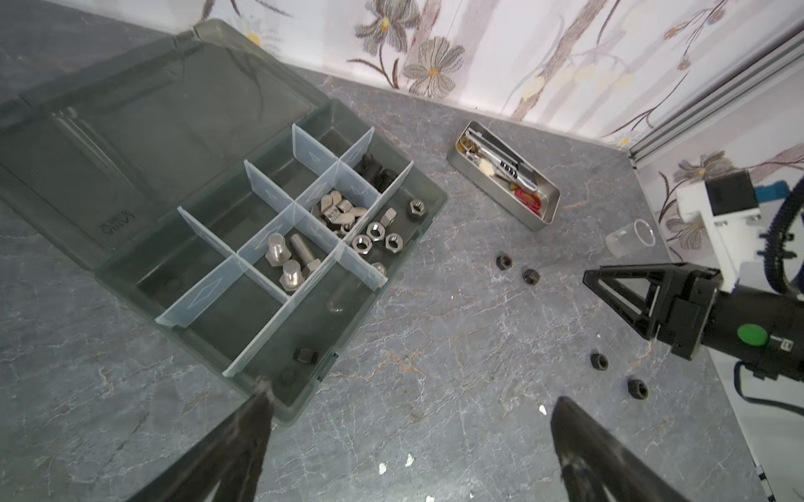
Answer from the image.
Suppose the picture is shown in a mirror. Does the dark grey plastic organizer box seen at [180, 152] then appear on the right?
1: yes
2: no
Answer:
1
To measure how far the black screw seen at [599, 359] is from the gripper, holding the tape's zero end at the black screw seen at [599, 359], which way would the tape run as seen from the camera, right or left?
1: left
2: right
Answer:
1
Seen from the wrist camera, should the robot steer its gripper left or right to retreat from the black screw seen at [599, 359]?
1: right
2: left
Answer:
2
